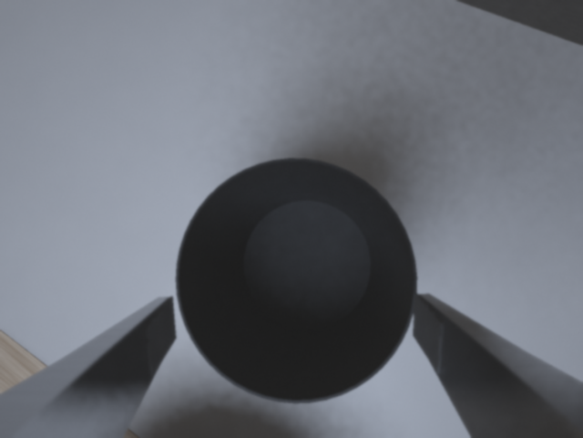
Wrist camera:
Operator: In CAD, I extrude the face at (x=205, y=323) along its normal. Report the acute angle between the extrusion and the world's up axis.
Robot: around 87°
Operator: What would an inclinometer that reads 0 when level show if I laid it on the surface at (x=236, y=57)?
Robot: around 0°
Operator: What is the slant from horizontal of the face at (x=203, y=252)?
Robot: around 86°
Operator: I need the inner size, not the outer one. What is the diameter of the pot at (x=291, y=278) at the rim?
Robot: around 10.4cm
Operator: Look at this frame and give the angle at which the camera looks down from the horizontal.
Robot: around 83°
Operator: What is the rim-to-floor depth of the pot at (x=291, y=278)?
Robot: around 8.5cm
